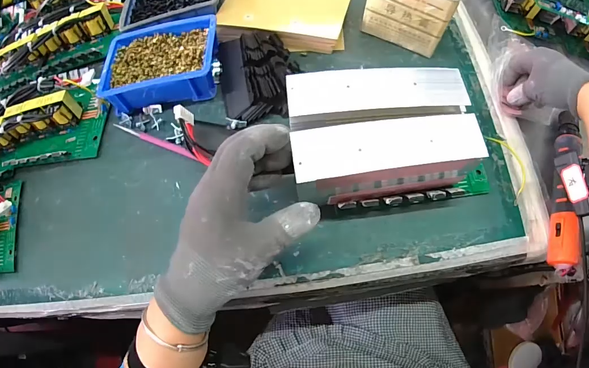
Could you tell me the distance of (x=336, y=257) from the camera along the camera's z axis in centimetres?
33.8

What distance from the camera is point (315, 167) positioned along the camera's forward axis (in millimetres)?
278

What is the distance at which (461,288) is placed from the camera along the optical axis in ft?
2.413

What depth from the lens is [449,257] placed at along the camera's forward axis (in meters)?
0.328

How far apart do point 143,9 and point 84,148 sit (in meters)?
0.209

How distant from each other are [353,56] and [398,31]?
68 millimetres

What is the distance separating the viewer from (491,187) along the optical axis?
35.8 cm

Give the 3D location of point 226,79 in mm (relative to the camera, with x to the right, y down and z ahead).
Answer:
(-88, -128, 410)

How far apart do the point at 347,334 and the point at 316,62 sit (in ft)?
1.207

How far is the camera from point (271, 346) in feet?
1.523

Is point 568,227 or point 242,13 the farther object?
point 242,13

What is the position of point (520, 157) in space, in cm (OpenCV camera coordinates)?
(27.5, -3.9, 36.4)

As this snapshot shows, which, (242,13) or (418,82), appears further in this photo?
(242,13)

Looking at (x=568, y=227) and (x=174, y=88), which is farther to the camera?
(x=174, y=88)

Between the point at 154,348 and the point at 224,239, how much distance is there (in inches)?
4.44

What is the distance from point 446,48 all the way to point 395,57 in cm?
8.3

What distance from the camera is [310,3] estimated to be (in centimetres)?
41.9

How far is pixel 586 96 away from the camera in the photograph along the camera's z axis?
24.7 centimetres

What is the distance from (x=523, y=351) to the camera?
0.610 metres

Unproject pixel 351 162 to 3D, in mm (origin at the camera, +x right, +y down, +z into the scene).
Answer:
(46, -18, 279)

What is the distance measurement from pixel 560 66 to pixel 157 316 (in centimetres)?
46.3
